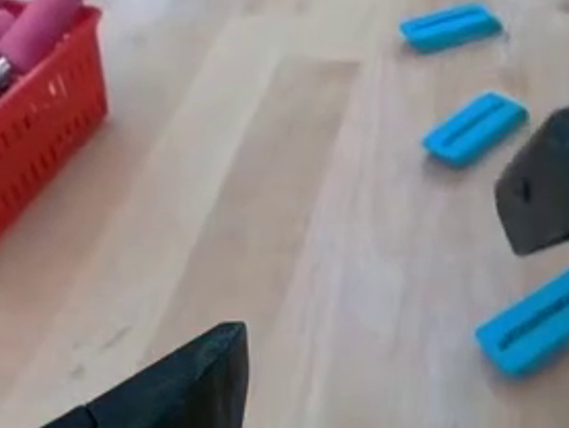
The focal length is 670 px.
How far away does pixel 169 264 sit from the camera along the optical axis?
28.8cm

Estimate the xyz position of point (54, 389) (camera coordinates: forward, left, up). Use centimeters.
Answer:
(25.4, 8.4, -6.5)

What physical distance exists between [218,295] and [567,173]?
0.596 feet

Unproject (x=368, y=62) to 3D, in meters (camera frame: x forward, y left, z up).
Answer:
(0.369, -0.048, 0.084)

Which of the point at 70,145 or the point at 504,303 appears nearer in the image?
the point at 504,303

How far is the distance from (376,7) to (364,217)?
179 millimetres

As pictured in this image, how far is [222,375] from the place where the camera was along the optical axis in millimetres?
93

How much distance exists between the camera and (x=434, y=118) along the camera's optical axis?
32.6 cm

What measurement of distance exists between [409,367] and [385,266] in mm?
48

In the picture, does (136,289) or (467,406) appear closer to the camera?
(467,406)

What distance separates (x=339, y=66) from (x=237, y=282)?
0.507 ft

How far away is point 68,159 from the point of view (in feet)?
1.151

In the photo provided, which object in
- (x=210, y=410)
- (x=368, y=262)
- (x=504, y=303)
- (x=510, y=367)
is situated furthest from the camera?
(x=368, y=262)

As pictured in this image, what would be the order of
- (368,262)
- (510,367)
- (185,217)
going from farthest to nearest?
(185,217), (368,262), (510,367)

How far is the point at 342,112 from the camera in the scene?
343 millimetres

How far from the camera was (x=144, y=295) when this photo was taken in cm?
27.9

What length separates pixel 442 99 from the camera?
1.101 feet

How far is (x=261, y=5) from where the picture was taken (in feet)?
1.426

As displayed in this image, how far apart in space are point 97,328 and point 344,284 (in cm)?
9.9

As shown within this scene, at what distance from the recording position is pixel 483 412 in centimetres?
21.5

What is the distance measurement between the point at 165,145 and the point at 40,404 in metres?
0.145

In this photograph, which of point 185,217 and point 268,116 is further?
point 268,116

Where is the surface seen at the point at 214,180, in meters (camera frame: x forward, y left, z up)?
(0.323, 0.032, 0.016)
